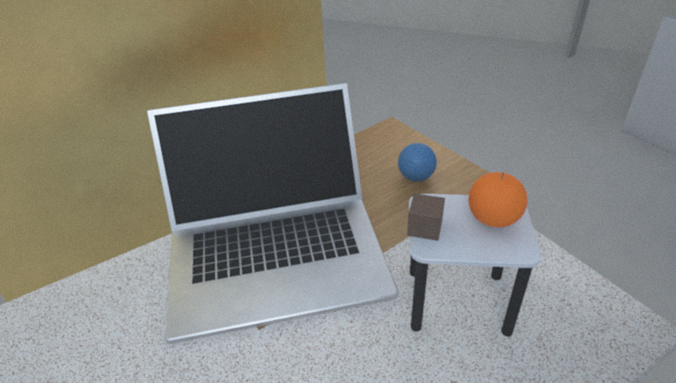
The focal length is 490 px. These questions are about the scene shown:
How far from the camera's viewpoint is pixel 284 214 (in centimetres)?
87.0

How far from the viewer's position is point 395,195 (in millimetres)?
914

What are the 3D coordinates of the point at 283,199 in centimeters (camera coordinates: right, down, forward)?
(-9.6, 1.3, 87.0)

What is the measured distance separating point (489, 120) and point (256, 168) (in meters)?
2.215

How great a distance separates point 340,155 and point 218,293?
0.315 metres

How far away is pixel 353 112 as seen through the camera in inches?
115.36

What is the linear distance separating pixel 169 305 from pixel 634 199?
2.179 m

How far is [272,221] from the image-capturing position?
0.855m

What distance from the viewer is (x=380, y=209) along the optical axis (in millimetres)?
887

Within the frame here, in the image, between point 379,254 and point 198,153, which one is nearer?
point 379,254

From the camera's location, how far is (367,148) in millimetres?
1040

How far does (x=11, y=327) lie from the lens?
2.362 ft

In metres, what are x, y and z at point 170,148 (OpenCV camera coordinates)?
(-0.280, -0.073, 0.827)

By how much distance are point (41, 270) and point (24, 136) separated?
0.340 meters

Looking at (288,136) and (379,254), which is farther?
(288,136)

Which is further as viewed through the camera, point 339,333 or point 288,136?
point 288,136

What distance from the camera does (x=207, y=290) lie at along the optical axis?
743 millimetres
